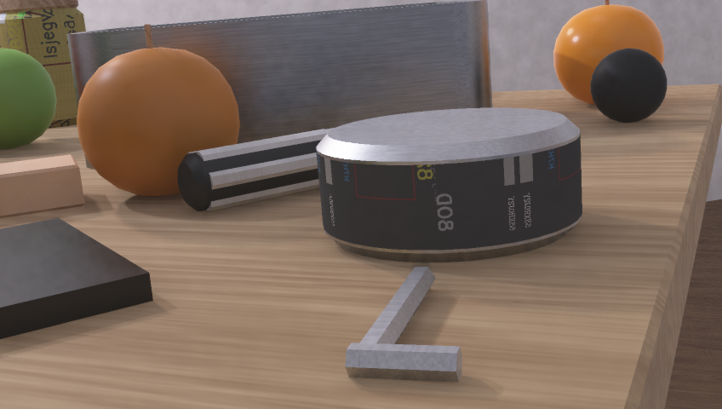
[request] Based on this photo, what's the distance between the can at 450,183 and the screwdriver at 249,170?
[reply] approx. 11.9 cm
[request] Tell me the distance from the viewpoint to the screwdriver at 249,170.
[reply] approx. 34.9 cm
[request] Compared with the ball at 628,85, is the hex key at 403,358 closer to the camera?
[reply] yep
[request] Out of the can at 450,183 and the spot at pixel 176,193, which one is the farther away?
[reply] the spot at pixel 176,193
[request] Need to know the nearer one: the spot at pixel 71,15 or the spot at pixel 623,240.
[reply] the spot at pixel 623,240
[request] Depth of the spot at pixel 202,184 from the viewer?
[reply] approx. 34.1 cm
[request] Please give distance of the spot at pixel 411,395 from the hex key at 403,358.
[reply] approx. 0.9 cm
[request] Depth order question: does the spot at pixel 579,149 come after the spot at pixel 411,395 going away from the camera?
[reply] yep
